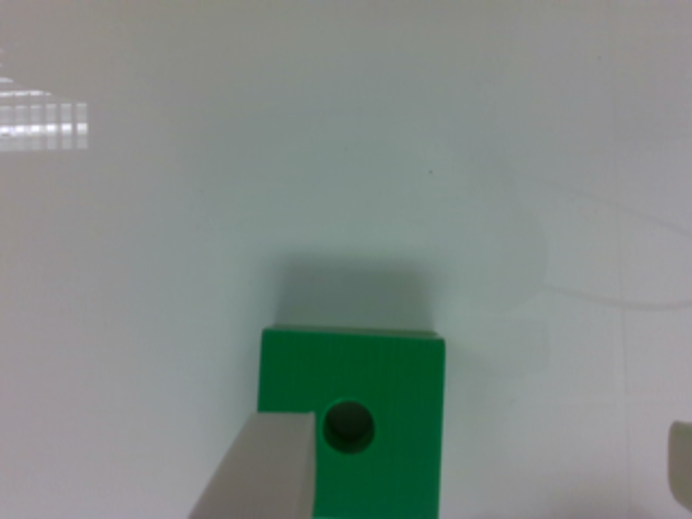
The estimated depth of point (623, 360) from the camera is 9.4 inches.
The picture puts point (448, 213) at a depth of 9.5 inches.
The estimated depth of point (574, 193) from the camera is 9.5 inches.
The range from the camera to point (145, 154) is 9.5 inches.
